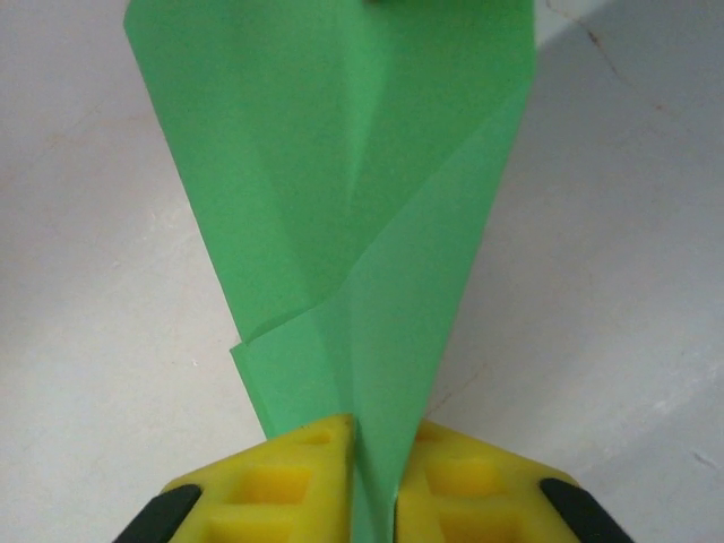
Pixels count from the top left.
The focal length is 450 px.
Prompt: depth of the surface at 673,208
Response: It's 10.6 centimetres away.

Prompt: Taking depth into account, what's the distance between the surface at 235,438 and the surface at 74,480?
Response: 5.1 centimetres or so.

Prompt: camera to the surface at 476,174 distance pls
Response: Somewhere near 11.2 centimetres.

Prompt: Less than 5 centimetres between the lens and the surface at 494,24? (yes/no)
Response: No

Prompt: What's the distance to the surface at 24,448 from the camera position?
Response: Depth: 12.9 centimetres.

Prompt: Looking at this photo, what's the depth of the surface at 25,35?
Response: About 13.6 centimetres.

